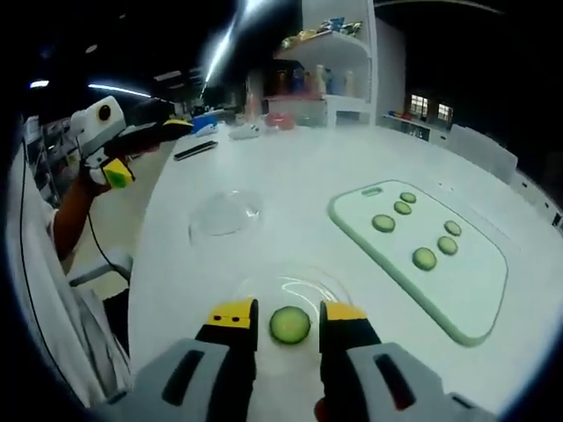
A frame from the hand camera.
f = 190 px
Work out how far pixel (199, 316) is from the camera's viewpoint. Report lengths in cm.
Around 13.2 cm.
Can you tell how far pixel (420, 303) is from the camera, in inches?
Around 5.1 in.
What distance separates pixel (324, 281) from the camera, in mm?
Around 165 mm.
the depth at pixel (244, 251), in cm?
Around 20.0 cm.
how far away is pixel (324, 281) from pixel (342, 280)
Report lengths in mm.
Around 18 mm.
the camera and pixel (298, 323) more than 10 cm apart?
Yep.
